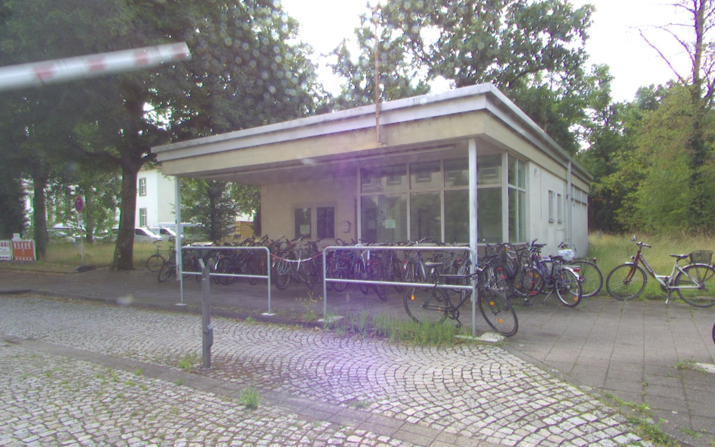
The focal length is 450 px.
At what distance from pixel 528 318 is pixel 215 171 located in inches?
352

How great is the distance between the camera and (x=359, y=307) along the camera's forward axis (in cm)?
817

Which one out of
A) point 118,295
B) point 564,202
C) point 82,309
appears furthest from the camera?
point 564,202

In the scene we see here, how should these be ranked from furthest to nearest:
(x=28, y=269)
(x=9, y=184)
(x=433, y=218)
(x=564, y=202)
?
(x=9, y=184), (x=28, y=269), (x=564, y=202), (x=433, y=218)

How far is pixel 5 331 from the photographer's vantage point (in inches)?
311

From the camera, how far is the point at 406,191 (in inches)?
442

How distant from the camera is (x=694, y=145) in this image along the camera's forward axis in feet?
75.9

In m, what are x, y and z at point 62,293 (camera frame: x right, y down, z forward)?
(-7.65, 1.75, 11.44)

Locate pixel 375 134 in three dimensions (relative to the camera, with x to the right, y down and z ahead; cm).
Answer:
(37, -177, 928)

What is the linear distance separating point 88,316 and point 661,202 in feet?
88.8

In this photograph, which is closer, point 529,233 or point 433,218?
point 529,233

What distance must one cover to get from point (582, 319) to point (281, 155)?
23.4 feet

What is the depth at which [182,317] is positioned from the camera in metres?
8.35

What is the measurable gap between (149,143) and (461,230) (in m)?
11.2

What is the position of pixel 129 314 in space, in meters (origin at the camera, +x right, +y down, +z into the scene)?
(-4.55, 1.74, 8.80)

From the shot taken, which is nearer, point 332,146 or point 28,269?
point 332,146

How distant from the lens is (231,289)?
36.5 ft

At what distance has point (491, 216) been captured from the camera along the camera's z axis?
14364 mm

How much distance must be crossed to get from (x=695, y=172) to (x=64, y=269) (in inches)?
1171

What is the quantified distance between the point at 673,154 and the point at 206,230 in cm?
3611

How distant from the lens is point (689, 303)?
7423 mm

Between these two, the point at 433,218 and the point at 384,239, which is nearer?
the point at 384,239

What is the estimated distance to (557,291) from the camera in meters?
7.99
